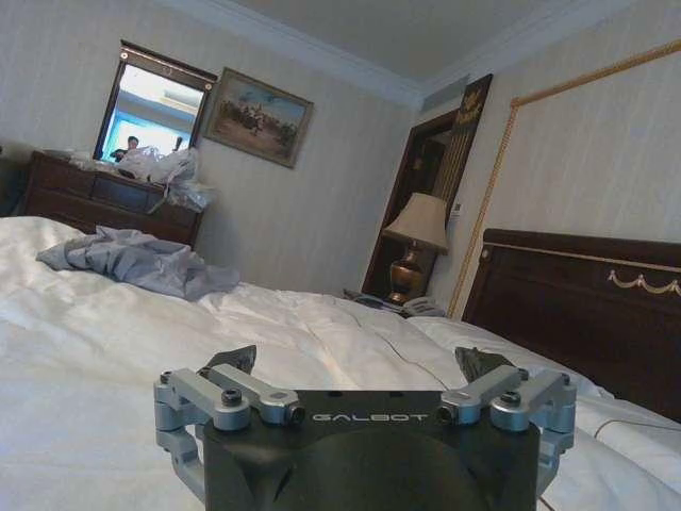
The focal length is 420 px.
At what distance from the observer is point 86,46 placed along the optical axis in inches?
126.97

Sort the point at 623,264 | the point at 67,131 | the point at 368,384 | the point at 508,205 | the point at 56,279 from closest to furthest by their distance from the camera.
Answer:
1. the point at 368,384
2. the point at 56,279
3. the point at 623,264
4. the point at 508,205
5. the point at 67,131

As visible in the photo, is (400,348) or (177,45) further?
(177,45)

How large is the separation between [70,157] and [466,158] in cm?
278.3

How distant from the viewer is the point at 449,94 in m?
3.398

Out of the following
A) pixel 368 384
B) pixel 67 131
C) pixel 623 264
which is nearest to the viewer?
pixel 368 384

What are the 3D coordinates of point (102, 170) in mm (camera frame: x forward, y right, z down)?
(2913, -1638, -618)

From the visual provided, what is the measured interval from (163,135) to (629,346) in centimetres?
340.0

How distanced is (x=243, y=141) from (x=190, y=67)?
69.5 cm

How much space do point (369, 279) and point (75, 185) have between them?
8.140ft

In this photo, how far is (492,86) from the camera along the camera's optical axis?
278.7cm

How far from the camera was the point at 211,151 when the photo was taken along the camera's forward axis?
3.557 m

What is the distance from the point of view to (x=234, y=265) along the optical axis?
371.8cm

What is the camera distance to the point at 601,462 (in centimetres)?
62.3

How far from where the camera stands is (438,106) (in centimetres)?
352.0

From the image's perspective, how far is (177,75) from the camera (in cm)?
336.0

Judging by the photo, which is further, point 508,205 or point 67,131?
point 67,131

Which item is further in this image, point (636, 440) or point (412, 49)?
point (412, 49)

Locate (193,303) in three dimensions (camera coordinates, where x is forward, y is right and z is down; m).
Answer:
(1.153, -0.394, 0.126)

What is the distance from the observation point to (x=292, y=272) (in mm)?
3861

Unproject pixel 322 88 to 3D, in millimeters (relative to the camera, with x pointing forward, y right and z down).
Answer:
(3731, -112, -1524)

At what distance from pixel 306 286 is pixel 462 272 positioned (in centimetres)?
174.3

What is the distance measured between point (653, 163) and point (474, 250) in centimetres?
104.3
